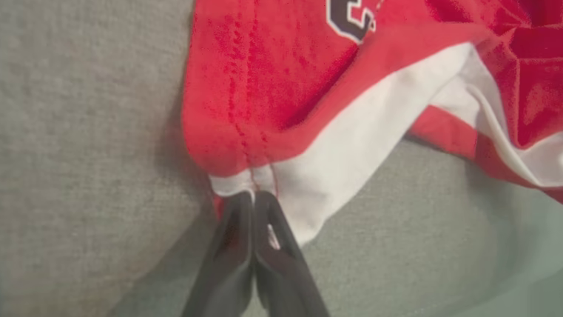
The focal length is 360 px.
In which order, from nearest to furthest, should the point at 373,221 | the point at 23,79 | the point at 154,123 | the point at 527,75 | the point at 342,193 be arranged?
the point at 23,79 → the point at 154,123 → the point at 342,193 → the point at 373,221 → the point at 527,75

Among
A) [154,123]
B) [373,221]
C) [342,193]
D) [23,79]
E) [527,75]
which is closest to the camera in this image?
[23,79]

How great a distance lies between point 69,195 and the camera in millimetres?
84

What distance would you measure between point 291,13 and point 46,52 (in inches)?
2.80

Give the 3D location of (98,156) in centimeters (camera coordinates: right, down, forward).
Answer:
(-4.6, 0.0, 8.8)

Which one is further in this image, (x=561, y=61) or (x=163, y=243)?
(x=561, y=61)

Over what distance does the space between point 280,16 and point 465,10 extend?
116 millimetres

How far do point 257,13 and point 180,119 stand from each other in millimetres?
41

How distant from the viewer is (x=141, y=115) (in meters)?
0.096

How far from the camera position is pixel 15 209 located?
3.01 inches

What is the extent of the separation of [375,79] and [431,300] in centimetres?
13.7

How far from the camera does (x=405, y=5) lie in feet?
0.554

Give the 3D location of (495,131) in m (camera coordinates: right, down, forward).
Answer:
(0.114, -0.014, 0.202)

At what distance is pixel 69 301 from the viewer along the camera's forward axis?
0.084 m

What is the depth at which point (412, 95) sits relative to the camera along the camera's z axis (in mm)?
141

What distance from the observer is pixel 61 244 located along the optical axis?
0.271 ft

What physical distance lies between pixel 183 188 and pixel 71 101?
37 mm

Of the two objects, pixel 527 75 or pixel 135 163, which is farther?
pixel 527 75

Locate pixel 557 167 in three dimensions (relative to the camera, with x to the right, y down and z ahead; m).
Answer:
(0.145, 0.005, 0.200)

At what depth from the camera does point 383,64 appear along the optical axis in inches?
5.22

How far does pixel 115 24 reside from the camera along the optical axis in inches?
3.61

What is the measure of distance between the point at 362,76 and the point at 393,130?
0.025 m

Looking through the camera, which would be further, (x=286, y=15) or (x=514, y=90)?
(x=514, y=90)
